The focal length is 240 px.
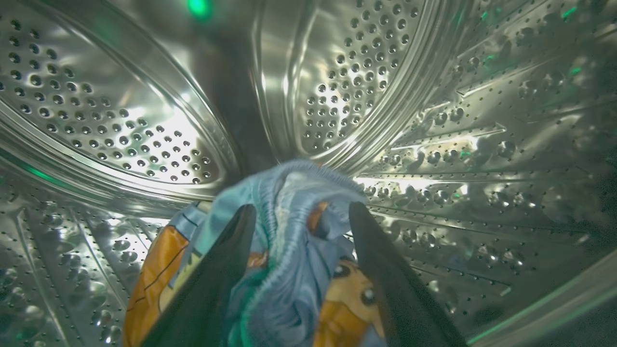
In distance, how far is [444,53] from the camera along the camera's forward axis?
0.780ft

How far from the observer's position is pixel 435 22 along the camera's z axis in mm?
226

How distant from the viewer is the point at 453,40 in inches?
9.01

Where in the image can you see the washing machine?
(121, 120)

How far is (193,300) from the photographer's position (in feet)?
0.161

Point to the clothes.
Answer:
(289, 270)
